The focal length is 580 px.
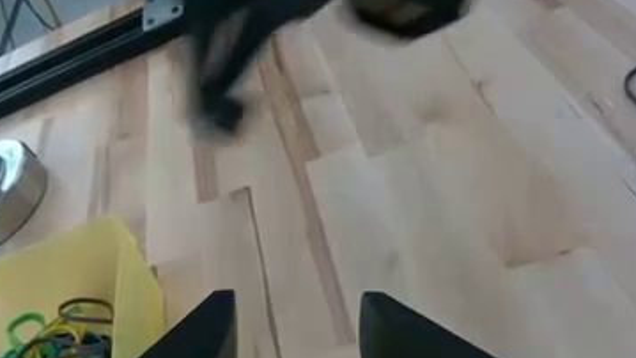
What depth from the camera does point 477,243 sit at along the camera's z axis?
336 mm

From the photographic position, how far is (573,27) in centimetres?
43.8

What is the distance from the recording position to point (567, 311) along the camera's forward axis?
0.963 ft

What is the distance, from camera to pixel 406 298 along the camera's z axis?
1.065 feet

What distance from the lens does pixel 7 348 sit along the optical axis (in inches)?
13.94

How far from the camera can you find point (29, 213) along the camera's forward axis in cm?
49.2

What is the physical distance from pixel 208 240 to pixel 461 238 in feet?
0.564

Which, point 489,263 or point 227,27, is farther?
point 489,263

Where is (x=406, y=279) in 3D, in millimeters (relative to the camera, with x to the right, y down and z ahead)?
(50, 57, 333)

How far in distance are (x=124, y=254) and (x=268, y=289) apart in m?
0.091

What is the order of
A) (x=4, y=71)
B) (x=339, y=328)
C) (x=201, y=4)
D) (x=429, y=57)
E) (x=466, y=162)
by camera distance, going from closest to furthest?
(x=201, y=4) < (x=339, y=328) < (x=466, y=162) < (x=429, y=57) < (x=4, y=71)

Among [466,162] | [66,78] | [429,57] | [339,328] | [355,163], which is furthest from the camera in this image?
[66,78]

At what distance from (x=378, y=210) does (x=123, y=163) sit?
0.249m

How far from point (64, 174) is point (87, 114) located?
0.289 feet

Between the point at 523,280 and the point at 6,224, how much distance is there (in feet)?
1.370

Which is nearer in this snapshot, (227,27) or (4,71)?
(227,27)

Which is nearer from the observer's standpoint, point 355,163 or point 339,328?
point 339,328

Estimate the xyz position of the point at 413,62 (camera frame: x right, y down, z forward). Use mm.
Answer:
(73, -90, 468)

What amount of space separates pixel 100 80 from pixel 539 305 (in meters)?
0.510

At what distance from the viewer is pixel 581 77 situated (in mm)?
403

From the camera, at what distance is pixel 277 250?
0.377 metres

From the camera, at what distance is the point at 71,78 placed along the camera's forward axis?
2.102 ft

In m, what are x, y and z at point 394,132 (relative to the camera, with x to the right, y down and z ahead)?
(0.052, -0.033, 0.420)
